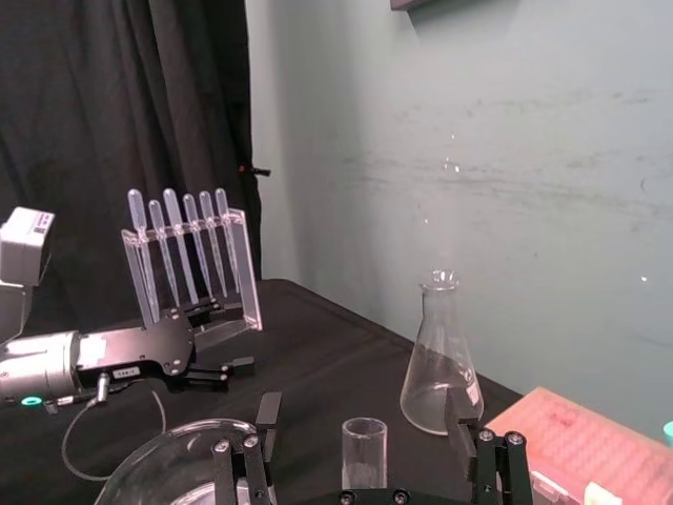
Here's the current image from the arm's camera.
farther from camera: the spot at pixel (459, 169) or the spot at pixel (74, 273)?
The spot at pixel (74, 273)
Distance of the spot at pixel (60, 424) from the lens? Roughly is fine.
479 millimetres
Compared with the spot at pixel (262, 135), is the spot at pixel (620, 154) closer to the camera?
Yep
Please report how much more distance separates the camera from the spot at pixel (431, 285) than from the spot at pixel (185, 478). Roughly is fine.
114 millimetres
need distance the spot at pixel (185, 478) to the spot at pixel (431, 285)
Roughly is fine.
250 millimetres
